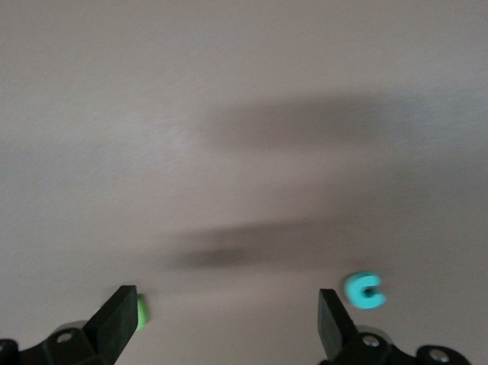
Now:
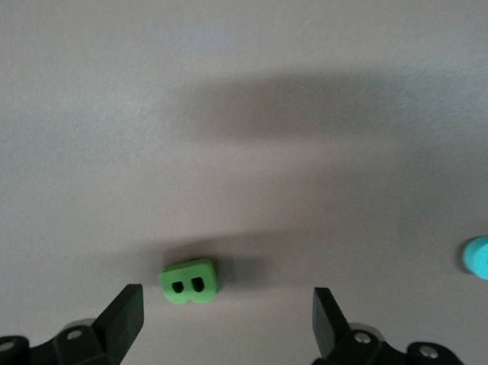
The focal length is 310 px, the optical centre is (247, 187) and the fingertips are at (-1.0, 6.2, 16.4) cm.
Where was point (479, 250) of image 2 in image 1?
[355, 283]
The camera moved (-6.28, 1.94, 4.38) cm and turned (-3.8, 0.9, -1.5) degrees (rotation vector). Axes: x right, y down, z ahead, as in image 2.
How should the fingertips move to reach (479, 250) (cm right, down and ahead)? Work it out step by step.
Match in image 1: (355, 283)
Lens distortion: small
With the camera's turn undone = (355, 283) rotated by (3.8, -0.9, 1.5) degrees = (345, 263)
Disparity in x = 345 - 479 = -134 px
Pixels from centre = 345 - 247 = 98 px
Depth = (focal length × move right - pixels from centre × move ahead) / disparity = (310 × (-6.28) - 98 × 4.38) / (-134) = (-1946.8 - 429.24) / (-134) = -2376.04 / (-134) = 17.7 cm
Right of the camera ≈ 13.4 cm
Down from the camera ≈ 3.7 cm
Offset = (right, down, depth) - fingertips = (13.4, 3.7, 17.7) - (-1.0, 6.2, 16.4) = (14.4, -2.5, 1.3) cm
Between the fingers? no
